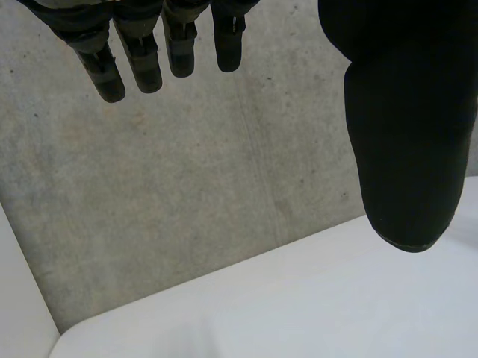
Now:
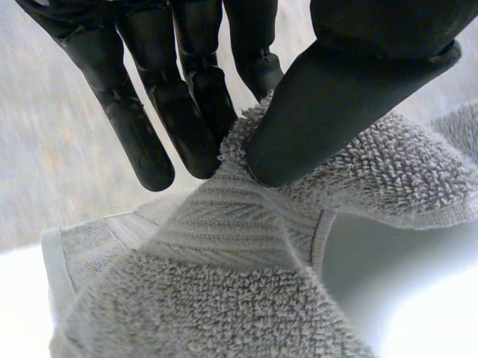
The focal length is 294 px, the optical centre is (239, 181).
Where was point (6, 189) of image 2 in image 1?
[122, 255]
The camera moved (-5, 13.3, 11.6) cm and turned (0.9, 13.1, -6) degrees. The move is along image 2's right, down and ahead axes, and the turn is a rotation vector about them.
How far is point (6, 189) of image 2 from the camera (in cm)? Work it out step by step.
In image 1: (122, 255)
Lens distortion: small
Corrected for the turn = (122, 255) rotated by (-0.9, -13.1, 6) degrees = (25, 252)
Parallax in y = 252 − 189 = 63 px
Pixels from centre = 252 − 181 = 71 px
Depth = (focal length × move down − pixels from centre × move ahead) ÷ parallax = (294 × 13.3 − 71 × 11.6) ÷ 63 = (3910.2 − 823.6) ÷ 63 = 3086.6 ÷ 63 = 49.0 cm
